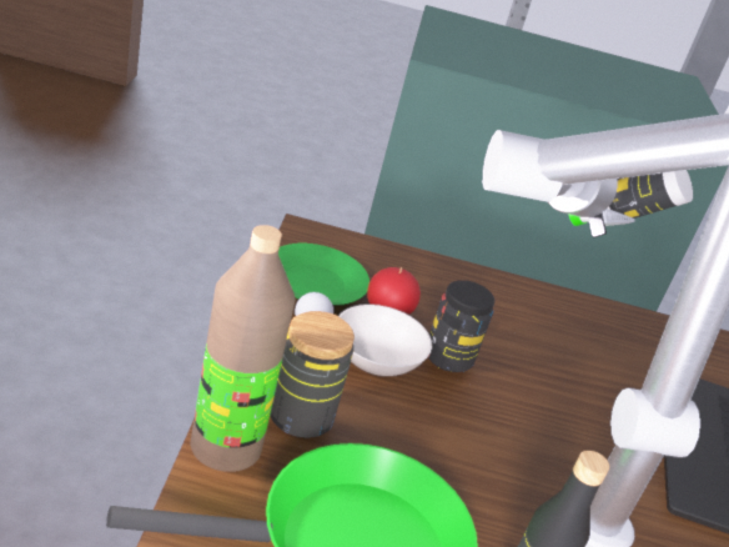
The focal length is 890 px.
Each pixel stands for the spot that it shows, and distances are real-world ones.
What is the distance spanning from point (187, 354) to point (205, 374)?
1306 mm

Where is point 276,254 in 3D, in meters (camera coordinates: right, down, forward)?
(-0.093, -0.020, 0.934)

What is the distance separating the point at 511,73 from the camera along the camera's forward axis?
2214 mm

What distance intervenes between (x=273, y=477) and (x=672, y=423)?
46.2 cm

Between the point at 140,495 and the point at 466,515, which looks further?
the point at 140,495

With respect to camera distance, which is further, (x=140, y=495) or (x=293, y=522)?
(x=140, y=495)

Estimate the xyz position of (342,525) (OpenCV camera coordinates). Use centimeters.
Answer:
(-2.5, 29.1, 102.4)

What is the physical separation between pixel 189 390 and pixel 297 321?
115.5 centimetres

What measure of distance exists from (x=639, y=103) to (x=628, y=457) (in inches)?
57.17

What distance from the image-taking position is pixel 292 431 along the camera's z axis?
1122mm

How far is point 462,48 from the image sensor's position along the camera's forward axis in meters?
2.295

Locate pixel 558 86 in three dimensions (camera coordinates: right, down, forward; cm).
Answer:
(48.1, -46.3, 220.8)

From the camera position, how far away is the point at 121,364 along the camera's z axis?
7.187 ft

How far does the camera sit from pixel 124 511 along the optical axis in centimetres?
88.5

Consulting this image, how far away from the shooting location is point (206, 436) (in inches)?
40.78

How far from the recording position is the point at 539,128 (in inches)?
85.49

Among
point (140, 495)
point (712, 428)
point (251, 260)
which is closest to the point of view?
point (251, 260)

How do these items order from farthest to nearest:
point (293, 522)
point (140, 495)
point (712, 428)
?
point (140, 495) > point (712, 428) > point (293, 522)

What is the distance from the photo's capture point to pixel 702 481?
1221mm

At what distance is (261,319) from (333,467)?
24.1 centimetres

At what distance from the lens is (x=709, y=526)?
116.3cm

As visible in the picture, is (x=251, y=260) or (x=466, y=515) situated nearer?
(x=251, y=260)

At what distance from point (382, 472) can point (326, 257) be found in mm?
486
